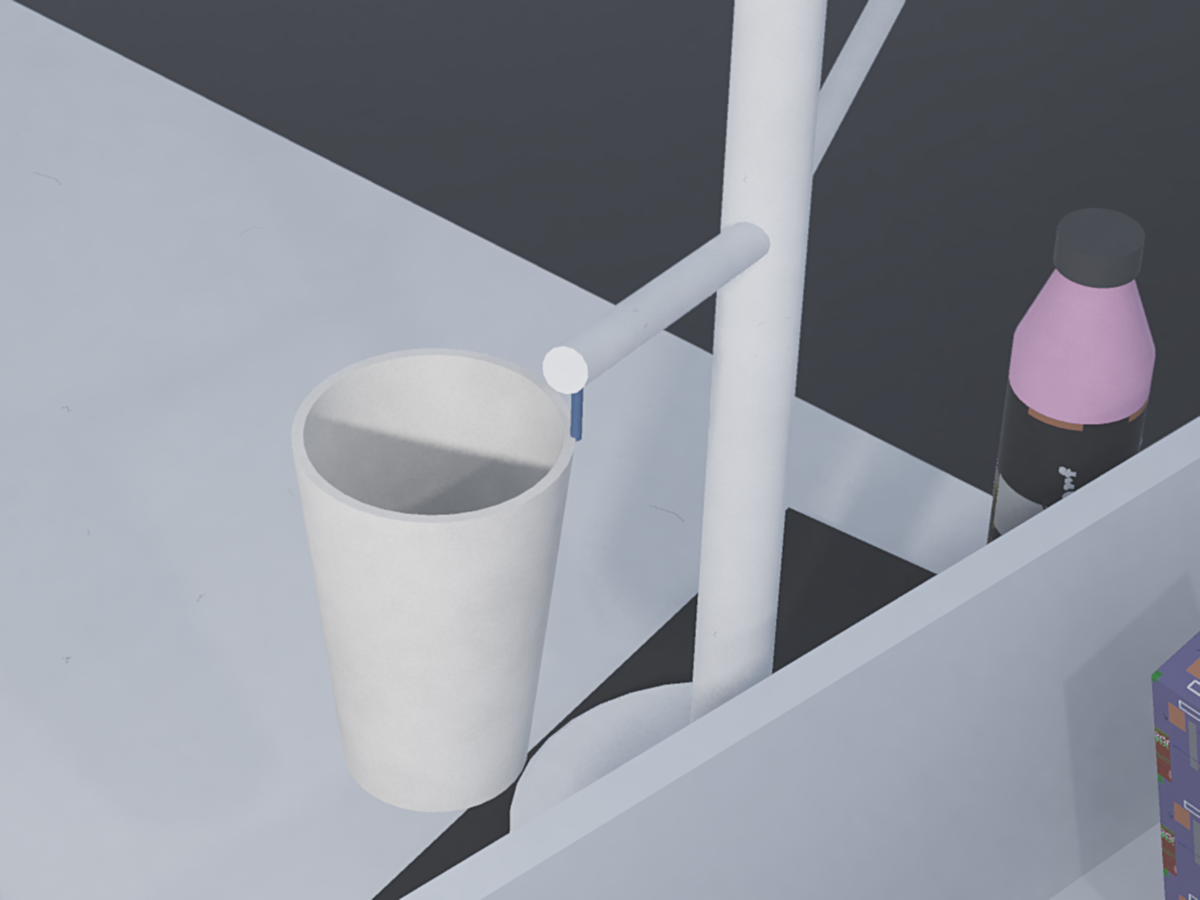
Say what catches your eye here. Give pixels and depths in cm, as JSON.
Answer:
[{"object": "bottle", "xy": [1075, 371], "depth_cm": 113.6}]

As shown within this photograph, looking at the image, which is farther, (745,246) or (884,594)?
(884,594)

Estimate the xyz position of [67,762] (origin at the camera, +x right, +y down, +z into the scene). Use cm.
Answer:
(-18.5, 10.9, 113.9)

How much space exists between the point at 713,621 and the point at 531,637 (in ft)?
0.566

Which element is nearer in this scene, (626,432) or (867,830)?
(867,830)

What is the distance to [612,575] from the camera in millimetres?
1226

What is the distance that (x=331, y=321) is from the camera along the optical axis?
134.8 cm

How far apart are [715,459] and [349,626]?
0.177 meters

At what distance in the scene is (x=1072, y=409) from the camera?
1.144m

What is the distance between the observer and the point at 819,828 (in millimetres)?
961

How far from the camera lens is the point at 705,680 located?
1.052m

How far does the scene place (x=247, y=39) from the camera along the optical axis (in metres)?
2.864

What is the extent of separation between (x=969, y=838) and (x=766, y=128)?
25.0 cm

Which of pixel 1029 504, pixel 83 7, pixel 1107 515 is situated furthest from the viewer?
pixel 83 7

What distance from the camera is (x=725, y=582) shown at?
1023mm

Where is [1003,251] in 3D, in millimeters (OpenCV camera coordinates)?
(325, -160, 2640)

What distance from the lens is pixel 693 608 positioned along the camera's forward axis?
1208mm

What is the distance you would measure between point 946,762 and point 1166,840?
0.258 ft
